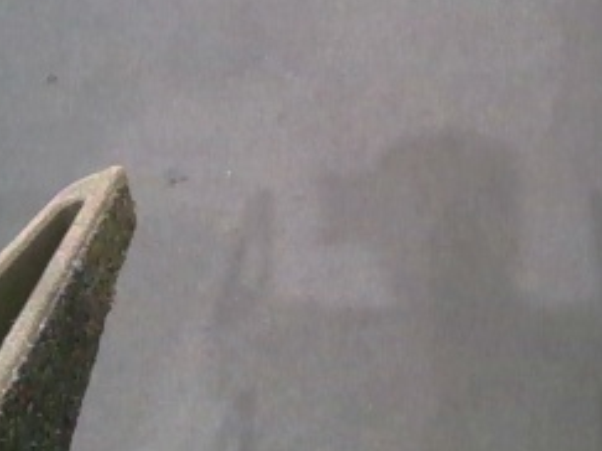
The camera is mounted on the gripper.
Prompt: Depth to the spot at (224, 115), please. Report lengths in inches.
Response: 10.2 in

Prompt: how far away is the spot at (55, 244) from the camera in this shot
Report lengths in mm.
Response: 108 mm

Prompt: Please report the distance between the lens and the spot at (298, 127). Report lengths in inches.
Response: 10.0 in

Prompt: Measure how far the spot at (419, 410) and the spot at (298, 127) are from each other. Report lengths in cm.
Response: 9.5 cm

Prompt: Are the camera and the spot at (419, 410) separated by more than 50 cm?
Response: no

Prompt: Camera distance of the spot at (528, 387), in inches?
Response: 8.5 in

